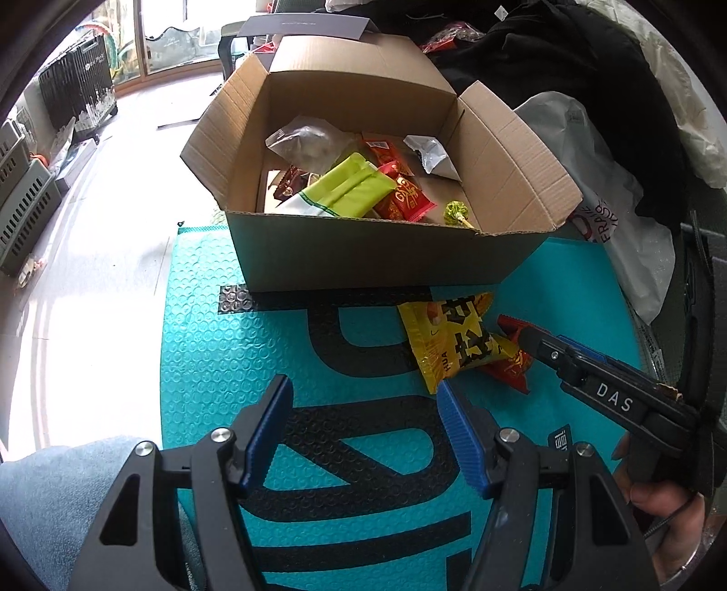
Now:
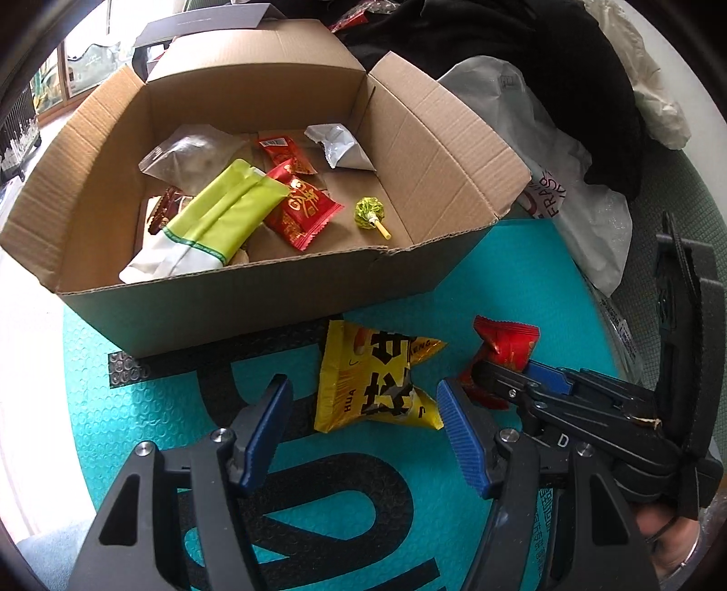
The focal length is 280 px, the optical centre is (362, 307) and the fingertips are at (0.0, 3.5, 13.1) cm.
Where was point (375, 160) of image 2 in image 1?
[461, 172]
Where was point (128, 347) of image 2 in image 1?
[254, 277]
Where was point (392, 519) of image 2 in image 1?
[446, 462]
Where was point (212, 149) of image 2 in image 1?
[329, 140]
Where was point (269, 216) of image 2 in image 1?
[380, 202]
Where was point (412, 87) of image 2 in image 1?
[495, 115]
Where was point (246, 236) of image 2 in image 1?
[364, 213]
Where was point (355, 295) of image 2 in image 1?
[445, 269]
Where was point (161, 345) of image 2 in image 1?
[281, 282]
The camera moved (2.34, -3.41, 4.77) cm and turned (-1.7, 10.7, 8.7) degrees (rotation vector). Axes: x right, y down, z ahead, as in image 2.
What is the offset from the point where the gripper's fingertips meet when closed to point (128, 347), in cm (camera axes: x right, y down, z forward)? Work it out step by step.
Match in image 1: (254, 277)
Lens distortion: too large to triangulate
Estimated depth ≈ 11.5 cm
Right of the camera ≈ -13.2 cm
Down from the camera ≈ 2.2 cm
From the fingertips = (right, down, depth) - fingertips = (-13.2, 2.2, 11.5) - (0.0, 3.5, 13.1) = (-13.2, -1.3, -1.6) cm
Would closing now pinch that exact spot? no
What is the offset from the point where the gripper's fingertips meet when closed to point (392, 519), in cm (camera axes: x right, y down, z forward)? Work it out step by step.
Match in image 1: (446, 462)
Lens distortion: too large to triangulate
Estimated depth ≈ 14.1 cm
Right of the camera ≈ 1.9 cm
Down from the camera ≈ 13.6 cm
From the fingertips = (right, down, depth) - fingertips = (1.9, 13.6, 14.1) - (0.0, 3.5, 13.1) = (1.9, 10.1, 1.0) cm
Would closing now pinch that exact spot? no
